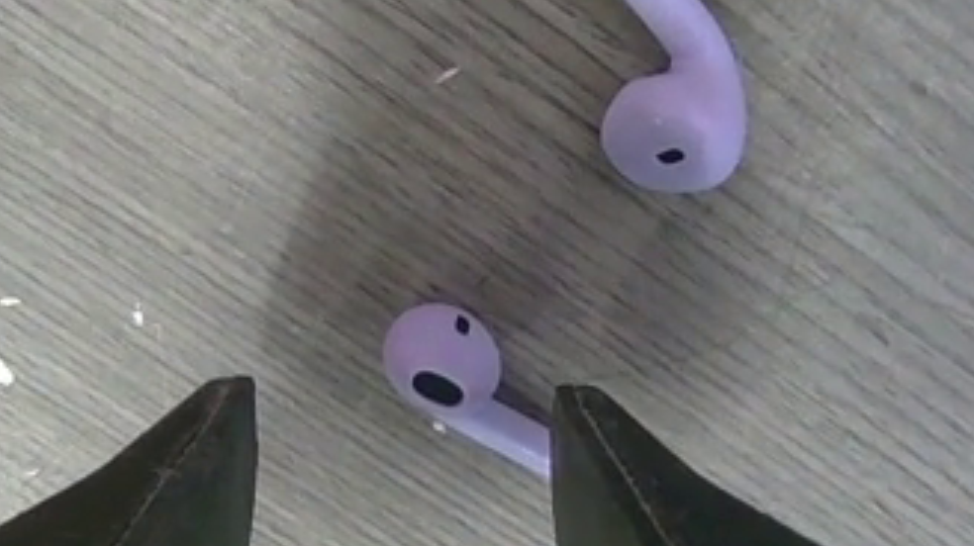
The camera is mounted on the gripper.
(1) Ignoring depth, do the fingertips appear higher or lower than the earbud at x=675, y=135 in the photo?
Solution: lower
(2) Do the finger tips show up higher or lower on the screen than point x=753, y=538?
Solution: higher
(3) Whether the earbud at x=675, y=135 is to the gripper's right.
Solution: yes
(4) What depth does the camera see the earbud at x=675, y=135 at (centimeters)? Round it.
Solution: 13
